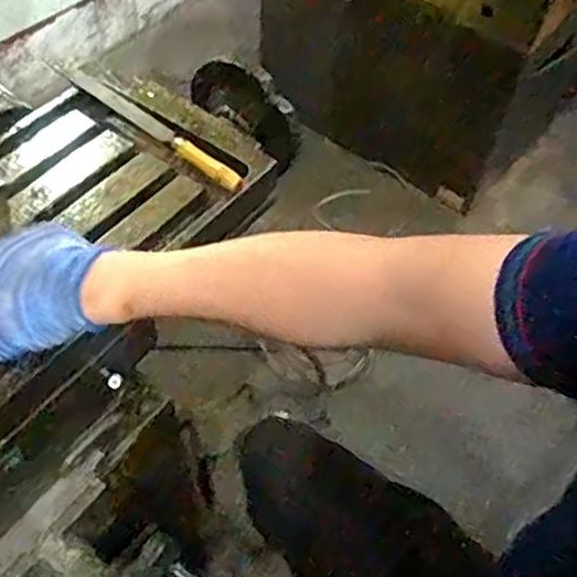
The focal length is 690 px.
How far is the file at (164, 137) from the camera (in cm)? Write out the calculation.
Opposite edges: (67, 70), (240, 188)
Actual size ≈ 21.1 cm
Size in the image = √((240 − 67)² + (188 − 70)²) = 209 px
Distance = focal length × actual size ÷ size in the image = 690 × 21.1 ÷ 209 = 69.7 cm
